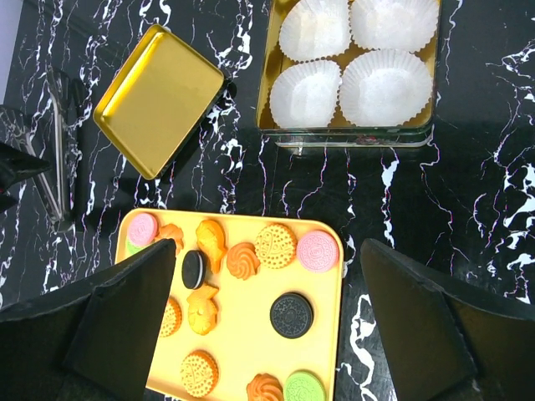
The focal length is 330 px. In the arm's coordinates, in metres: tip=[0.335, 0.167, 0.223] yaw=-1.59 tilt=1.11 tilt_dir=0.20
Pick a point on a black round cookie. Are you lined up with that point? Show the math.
Black round cookie: pixel (290, 313)
Going straight down, the gripper lands at: (351, 257)
Offset right in the picture: about -0.063 m
Offset up in the picture: about -0.056 m
Picture right, in the arm's axes = (cos(yaw), sin(yaw)) = (cos(-1.59), sin(-1.59)) = (-0.019, -1.000)
Picture up, in the arm's axes = (-sin(yaw), cos(yaw)) = (1.000, -0.019)
Move = offset right * picture right + offset up * picture up = -0.063 * (-0.019, -1.000) + (-0.056) * (1.000, -0.019) = (-0.055, 0.064) m
New position = tip + move = (0.335, 0.167) + (-0.055, 0.064) = (0.280, 0.231) m
Distance to move = sqrt((-0.055)^2 + 0.064^2) = 0.084 m
Lined up (within 0.02 m)? 0.084 >= 0.02, so no
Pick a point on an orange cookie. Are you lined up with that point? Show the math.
Orange cookie: pixel (199, 372)
Going straight down, the gripper lands at: (351, 257)
Offset right in the picture: about -0.177 m
Offset up in the picture: about -0.126 m
Picture right, in the arm's axes = (cos(yaw), sin(yaw)) = (cos(-1.59), sin(-1.59)) = (-0.019, -1.000)
Picture up, in the arm's axes = (-sin(yaw), cos(yaw)) = (1.000, -0.019)
Move = offset right * picture right + offset up * picture up = -0.177 * (-0.019, -1.000) + (-0.126) * (1.000, -0.019) = (-0.123, 0.179) m
New position = tip + move = (0.335, 0.167) + (-0.123, 0.179) = (0.212, 0.346) m
Distance to move = sqrt((-0.123)^2 + 0.179^2) = 0.217 m
Lined up (within 0.02 m)? 0.217 >= 0.02, so no
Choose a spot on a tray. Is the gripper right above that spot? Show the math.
Tray: pixel (160, 95)
Going straight down, the gripper lands at: (351, 257)
Offset right in the picture: about -0.252 m
Offset up in the picture: about 0.233 m
Picture right, in the arm's axes = (cos(yaw), sin(yaw)) = (cos(-1.59), sin(-1.59)) = (-0.019, -1.000)
Picture up, in the arm's axes = (-sin(yaw), cos(yaw)) = (1.000, -0.019)
Move = offset right * picture right + offset up * picture up = -0.252 * (-0.019, -1.000) + 0.233 * (1.000, -0.019) = (0.238, 0.248) m
New position = tip + move = (0.335, 0.167) + (0.238, 0.248) = (0.573, 0.415) m
Distance to move = sqrt(0.238^2 + 0.248^2) = 0.344 m
Lined up (within 0.02 m)? 0.344 >= 0.02, so no
